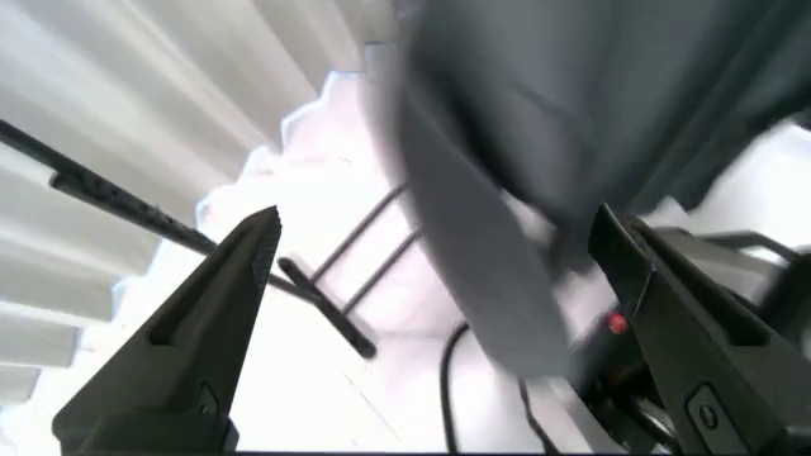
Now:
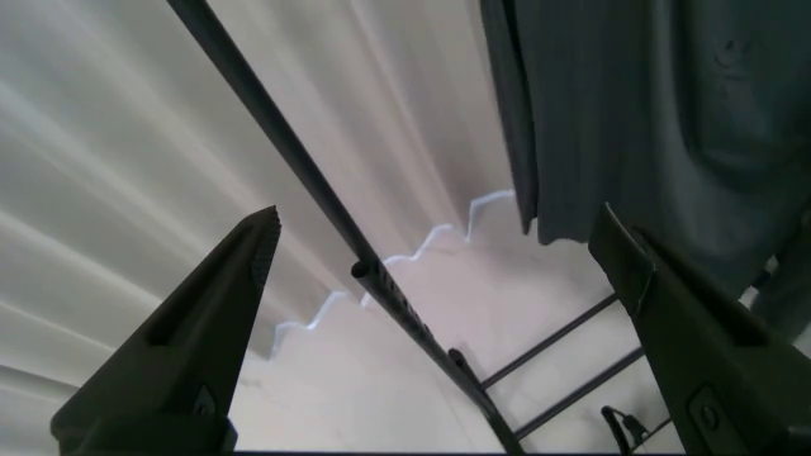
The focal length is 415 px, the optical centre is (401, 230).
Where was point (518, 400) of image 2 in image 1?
[342, 282]
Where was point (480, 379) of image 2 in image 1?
[309, 276]
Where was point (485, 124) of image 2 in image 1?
[266, 35]
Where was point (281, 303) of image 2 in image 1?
[103, 257]
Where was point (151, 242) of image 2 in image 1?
out of view
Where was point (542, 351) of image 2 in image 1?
[358, 237]
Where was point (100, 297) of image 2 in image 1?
out of view
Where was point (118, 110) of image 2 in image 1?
out of view
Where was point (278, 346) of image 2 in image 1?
[116, 301]
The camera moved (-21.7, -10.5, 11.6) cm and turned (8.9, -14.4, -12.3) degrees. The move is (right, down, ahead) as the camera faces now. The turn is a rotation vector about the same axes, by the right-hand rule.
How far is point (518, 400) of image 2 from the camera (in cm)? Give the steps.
Match in image 1: (342, 282)
Lens distortion: small
With the camera's turn undone = (342, 282) rotated by (-8.9, 14.4, 12.3) degrees = (429, 346)
Shift in x = 429 - 518 = -89 px
Pixels from centre = 429 - 401 = 28 px
Depth = (focal length * move right - pixels from centre * move ahead) / shift = (415 * (-21.7) - 28 * 11.6) / (-89) = (-9005.5 - 324.8) / (-89) = -9330.3 / (-89) = 104.8 cm
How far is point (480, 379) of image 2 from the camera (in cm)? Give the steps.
Match in image 1: (309, 276)
Lens distortion: small
With the camera's turn undone = (309, 276) rotated by (-8.9, 14.4, 12.3) degrees = (399, 331)
Shift in x = 399 - 480 = -81 px
Pixels from centre = 399 - 401 = -2 px
Depth = (focal length * move right - pixels from centre * move ahead) / shift = (415 * (-21.7) - (-2) * 11.6) / (-81) = (-9005.5 - (-23.2)) / (-81) = -8982.3 / (-81) = 110.9 cm
